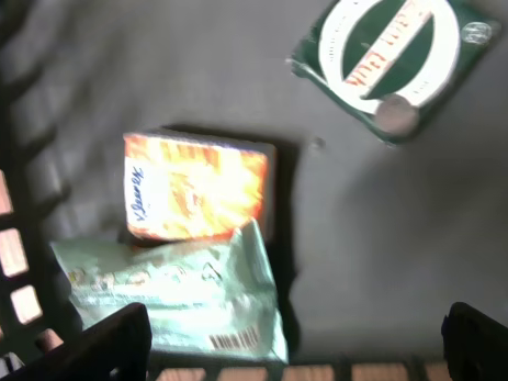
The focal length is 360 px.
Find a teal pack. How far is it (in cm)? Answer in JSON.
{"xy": [201, 281], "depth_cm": 16.9}
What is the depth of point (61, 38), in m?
0.201
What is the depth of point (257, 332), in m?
0.181
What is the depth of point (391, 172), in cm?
18.1
